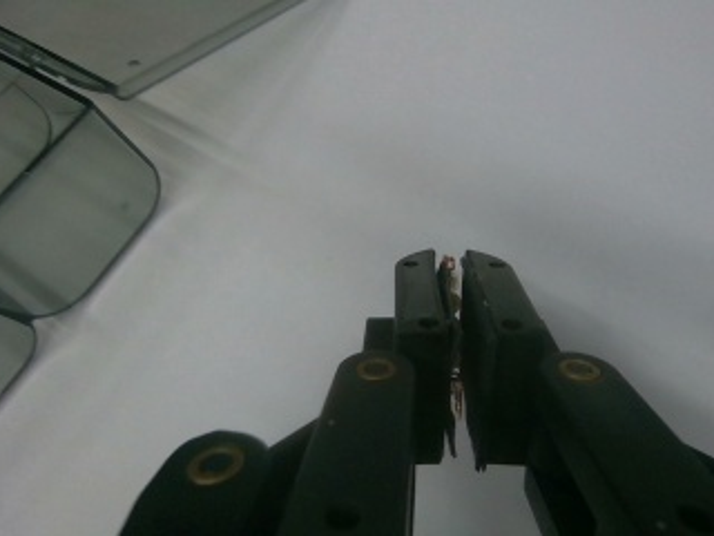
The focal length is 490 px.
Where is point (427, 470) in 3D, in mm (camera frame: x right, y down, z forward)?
(19, 53, 126)

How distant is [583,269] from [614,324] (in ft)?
0.060

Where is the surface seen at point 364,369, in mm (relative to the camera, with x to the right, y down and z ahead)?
(1, 15, 72)

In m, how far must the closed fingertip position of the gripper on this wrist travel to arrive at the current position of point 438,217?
0.048

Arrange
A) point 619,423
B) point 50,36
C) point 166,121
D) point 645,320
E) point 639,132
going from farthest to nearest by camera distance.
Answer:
1. point 50,36
2. point 166,121
3. point 639,132
4. point 645,320
5. point 619,423

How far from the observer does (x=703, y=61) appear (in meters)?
0.153

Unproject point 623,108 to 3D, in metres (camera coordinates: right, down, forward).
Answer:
(0.089, -0.053, 0.153)

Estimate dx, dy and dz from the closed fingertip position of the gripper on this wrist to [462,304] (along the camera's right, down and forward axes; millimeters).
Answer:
(1, 1, -19)

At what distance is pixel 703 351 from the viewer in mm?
121

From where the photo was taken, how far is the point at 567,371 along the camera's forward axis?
67 mm

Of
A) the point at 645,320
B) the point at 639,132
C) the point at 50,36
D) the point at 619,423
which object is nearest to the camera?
the point at 619,423

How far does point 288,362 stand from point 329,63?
0.375 ft

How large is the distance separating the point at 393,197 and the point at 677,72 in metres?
0.105

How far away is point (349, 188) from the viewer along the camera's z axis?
0.537 ft

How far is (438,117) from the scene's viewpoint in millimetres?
167

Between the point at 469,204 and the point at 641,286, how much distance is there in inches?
2.20

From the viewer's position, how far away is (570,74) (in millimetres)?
162

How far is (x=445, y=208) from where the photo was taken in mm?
153

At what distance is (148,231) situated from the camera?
0.571 ft

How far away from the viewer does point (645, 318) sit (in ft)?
0.419

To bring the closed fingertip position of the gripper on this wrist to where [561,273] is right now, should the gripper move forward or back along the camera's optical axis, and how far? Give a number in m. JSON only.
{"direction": "forward", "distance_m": 0.027}

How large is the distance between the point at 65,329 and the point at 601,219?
0.569ft

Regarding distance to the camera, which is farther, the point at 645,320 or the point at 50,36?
the point at 50,36

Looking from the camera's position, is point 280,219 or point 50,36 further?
point 50,36

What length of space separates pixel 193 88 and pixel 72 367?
111 millimetres

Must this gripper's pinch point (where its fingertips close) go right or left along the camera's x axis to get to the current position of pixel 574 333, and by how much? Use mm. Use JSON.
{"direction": "right", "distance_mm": 42}

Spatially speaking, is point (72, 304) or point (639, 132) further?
point (72, 304)
